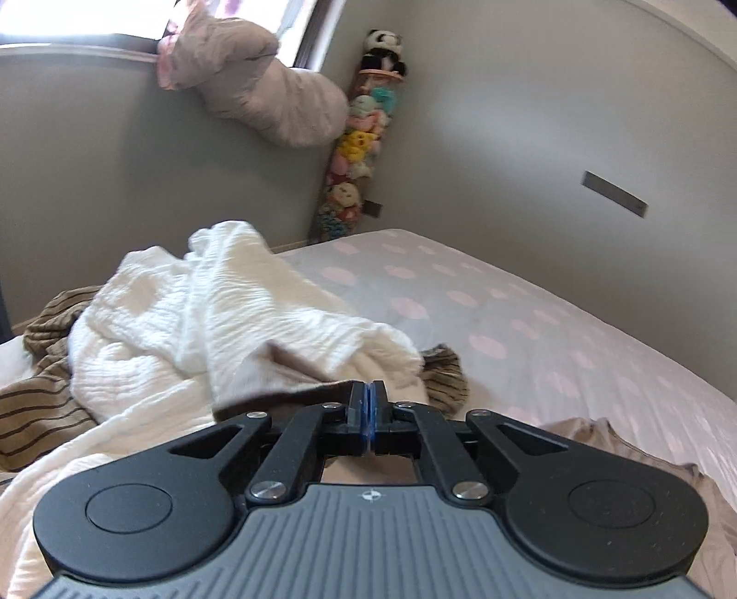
**Could you check which is nearer to the camera, the spot at pixel x=209, y=212 or the spot at pixel x=488, y=577?**
spot at pixel x=488, y=577

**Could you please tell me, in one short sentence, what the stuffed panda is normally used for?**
It is normally used as a soft toy for play, cuddling or decoration.

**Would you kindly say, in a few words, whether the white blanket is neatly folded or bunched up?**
It is bunched up.

**How do the spot at pixel x=444, y=26 and the spot at pixel x=218, y=90 compare, which is closer to the camera?**
spot at pixel x=218, y=90

**Say how much deeper the spot at pixel x=622, y=373 sits than the spot at pixel x=306, y=321. [mm] Leave out the unit.**
377

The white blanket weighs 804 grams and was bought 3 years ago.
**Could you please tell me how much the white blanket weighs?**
804 grams

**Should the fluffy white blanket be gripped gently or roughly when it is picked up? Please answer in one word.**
Gently

**How far does the white cloth at x=221, y=314 lie from the point of view of this shot? [mm] Leave out the unit.**
238

